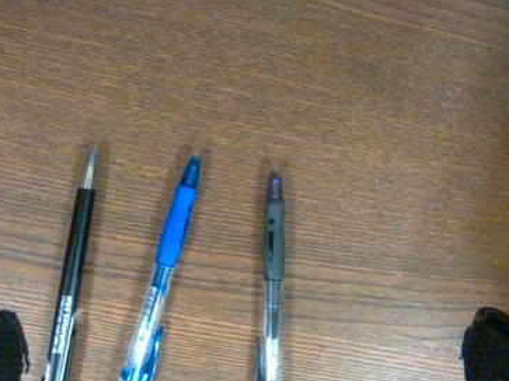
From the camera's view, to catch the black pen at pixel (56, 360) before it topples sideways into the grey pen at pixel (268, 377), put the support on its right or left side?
right
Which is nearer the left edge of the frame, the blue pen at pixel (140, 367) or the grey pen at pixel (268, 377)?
the blue pen
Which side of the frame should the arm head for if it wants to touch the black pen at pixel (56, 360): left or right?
left
